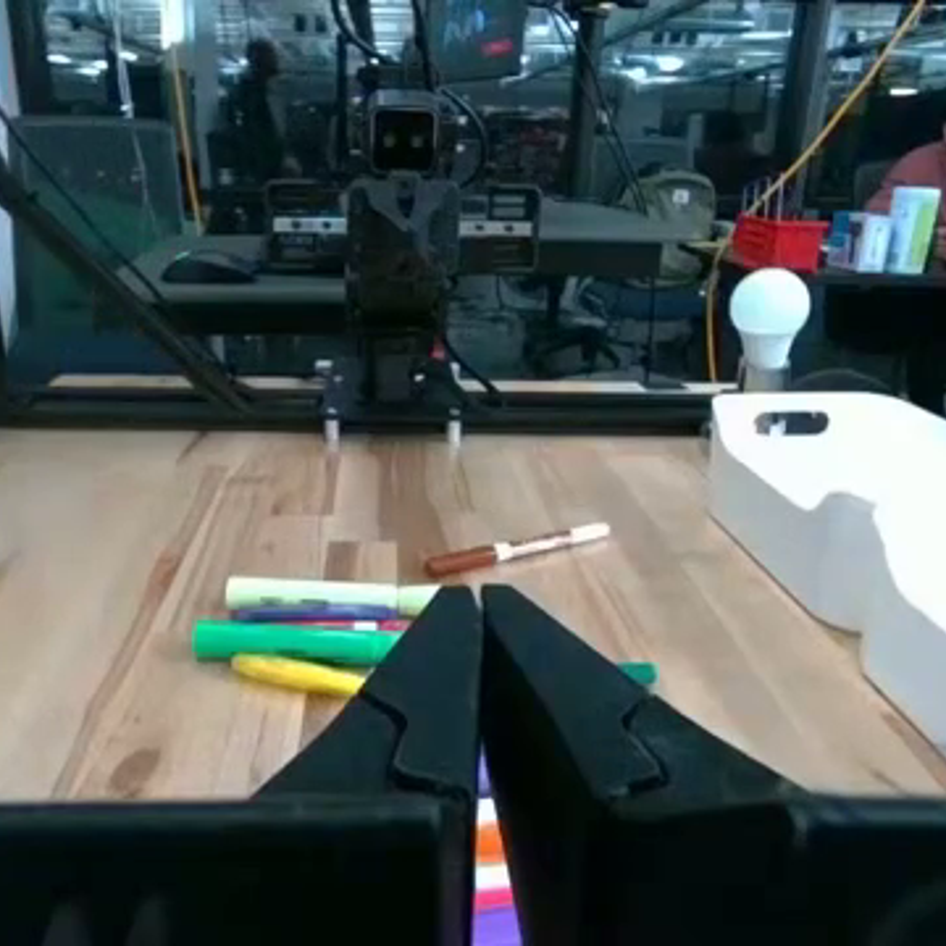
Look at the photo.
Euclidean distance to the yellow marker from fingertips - 302 millimeters
